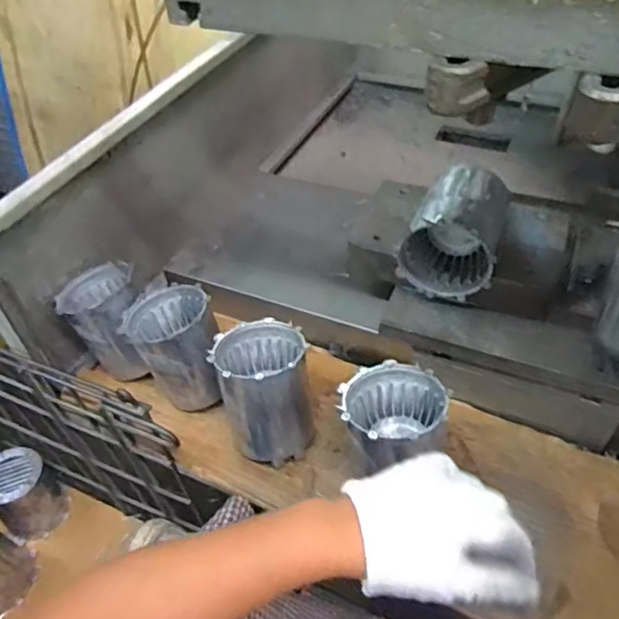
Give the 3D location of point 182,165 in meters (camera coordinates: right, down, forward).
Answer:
(-0.187, -0.212, 0.816)

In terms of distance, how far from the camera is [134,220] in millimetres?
740

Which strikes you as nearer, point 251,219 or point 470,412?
point 470,412

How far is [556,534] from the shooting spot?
0.518 meters

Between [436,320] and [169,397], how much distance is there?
1.057 ft

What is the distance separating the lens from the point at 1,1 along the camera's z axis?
1.715m

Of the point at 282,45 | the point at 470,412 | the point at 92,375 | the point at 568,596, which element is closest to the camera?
the point at 568,596

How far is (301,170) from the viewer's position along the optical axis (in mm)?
1102

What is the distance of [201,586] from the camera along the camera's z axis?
34.6 cm

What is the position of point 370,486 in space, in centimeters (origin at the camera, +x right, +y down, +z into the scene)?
(4.3, 12.5, 39.0)

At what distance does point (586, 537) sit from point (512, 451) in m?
0.104

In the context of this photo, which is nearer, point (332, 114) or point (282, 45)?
point (282, 45)

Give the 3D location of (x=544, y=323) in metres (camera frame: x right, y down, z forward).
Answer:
(0.238, 0.014, 0.567)

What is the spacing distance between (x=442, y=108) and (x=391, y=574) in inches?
11.38

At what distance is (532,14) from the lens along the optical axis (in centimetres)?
29.2

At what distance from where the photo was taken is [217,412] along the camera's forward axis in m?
0.627

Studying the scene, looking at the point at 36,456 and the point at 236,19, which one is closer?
the point at 236,19

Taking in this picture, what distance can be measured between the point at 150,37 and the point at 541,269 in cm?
129.1

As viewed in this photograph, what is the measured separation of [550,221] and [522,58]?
0.345 m

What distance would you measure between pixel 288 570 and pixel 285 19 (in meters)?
0.357

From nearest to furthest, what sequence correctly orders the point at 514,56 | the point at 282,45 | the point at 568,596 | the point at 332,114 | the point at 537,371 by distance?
1. the point at 514,56
2. the point at 568,596
3. the point at 537,371
4. the point at 282,45
5. the point at 332,114

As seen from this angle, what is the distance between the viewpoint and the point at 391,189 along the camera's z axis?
685 millimetres

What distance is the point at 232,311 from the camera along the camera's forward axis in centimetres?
66.3
